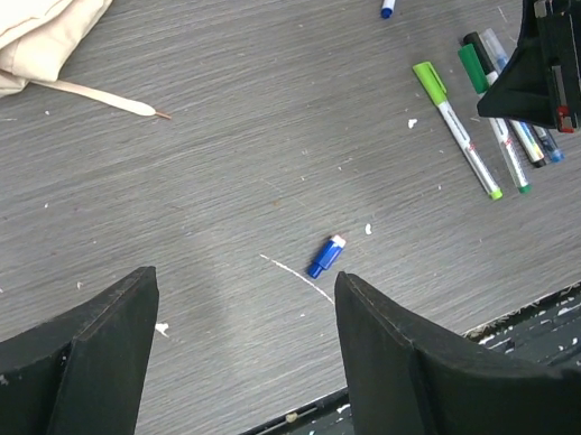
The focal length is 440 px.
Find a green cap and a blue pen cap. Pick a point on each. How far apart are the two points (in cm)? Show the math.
Green cap: pixel (429, 79), depth ≈ 39.0 cm
Blue pen cap: pixel (334, 247), depth ≈ 35.5 cm
Gap across the image ≈ 17.4 cm
Depth gap = 39.0 − 35.5 = 3.5 cm
Total distance = √(gap across the image² + depth gap²) = √(17.4² + 3.5²) = 17.7 cm
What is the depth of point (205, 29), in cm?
36.8
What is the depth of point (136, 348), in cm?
12.2
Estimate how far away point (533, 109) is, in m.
0.328
